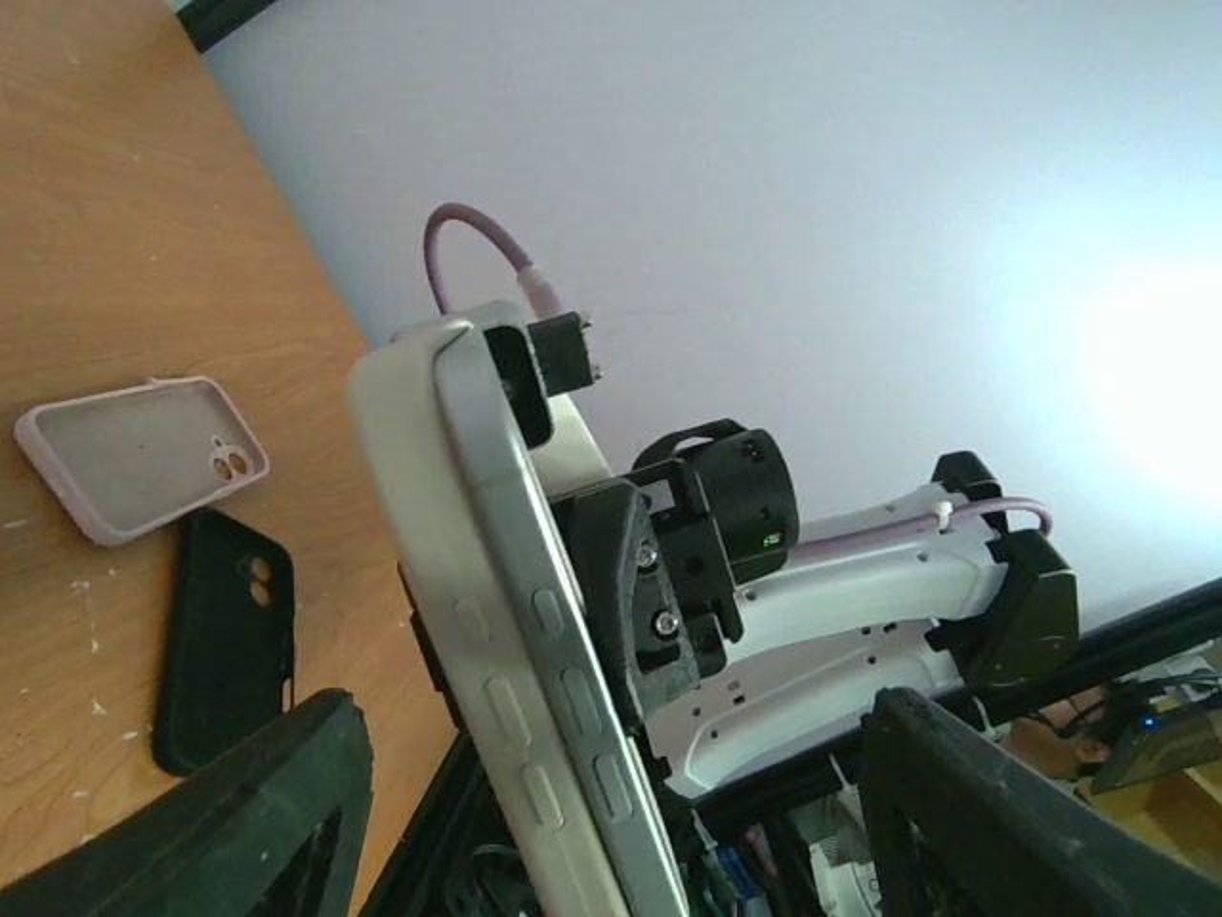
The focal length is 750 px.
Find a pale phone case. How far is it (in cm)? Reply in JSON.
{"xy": [138, 457], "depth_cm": 40.4}
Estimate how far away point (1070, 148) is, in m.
0.692
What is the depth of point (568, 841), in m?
0.107
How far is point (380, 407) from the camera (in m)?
0.097
